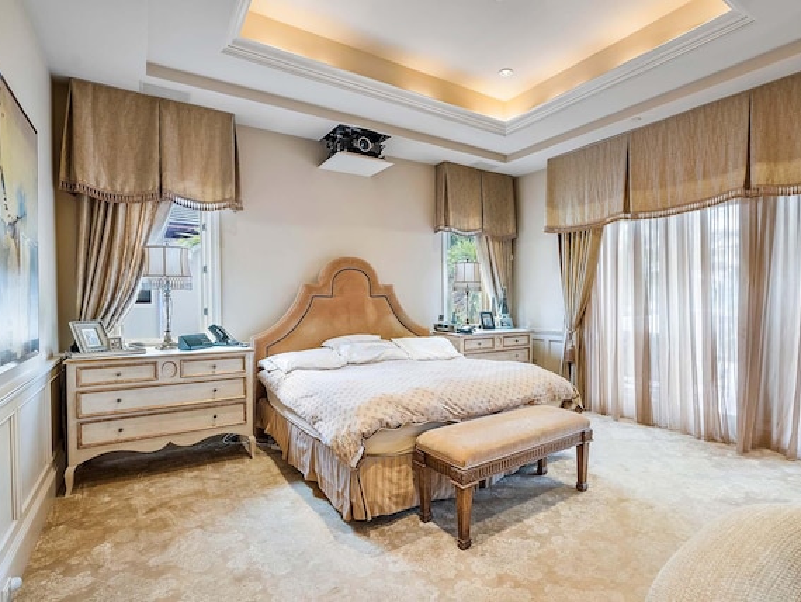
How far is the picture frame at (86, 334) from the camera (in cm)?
299.4
